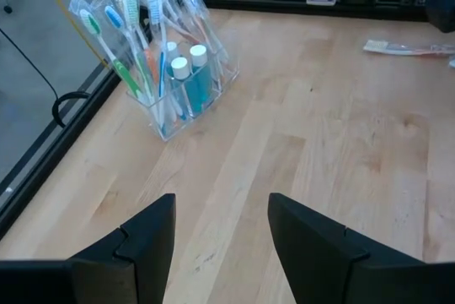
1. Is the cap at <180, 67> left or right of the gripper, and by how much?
30 millimetres left or so.
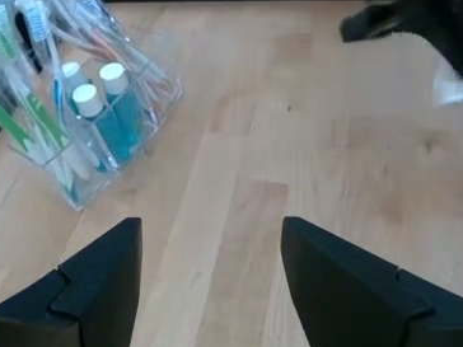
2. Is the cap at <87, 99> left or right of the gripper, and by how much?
85 millimetres left or so.
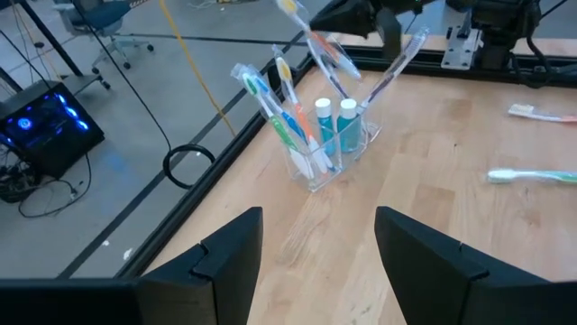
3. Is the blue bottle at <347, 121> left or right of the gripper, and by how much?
71 millimetres right or so.
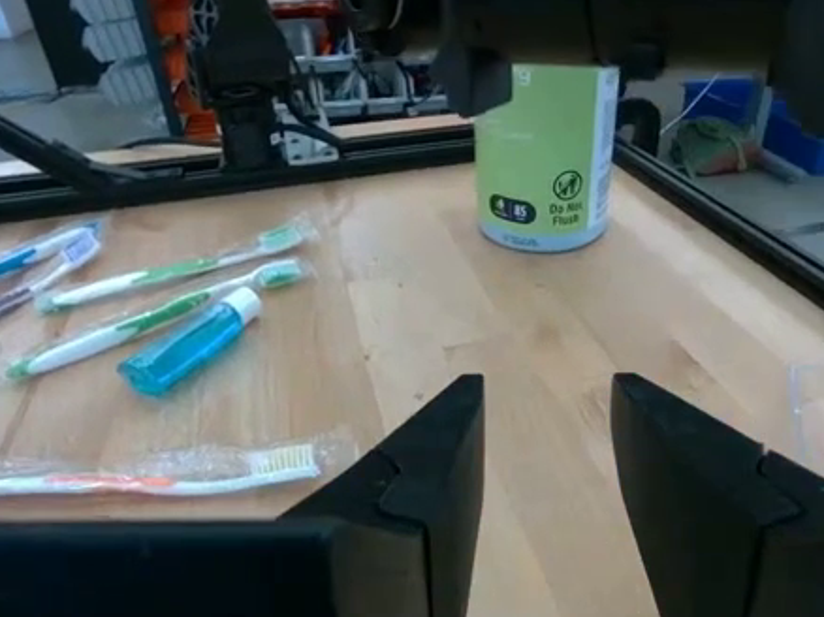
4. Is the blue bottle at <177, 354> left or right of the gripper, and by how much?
192 millimetres left or so.
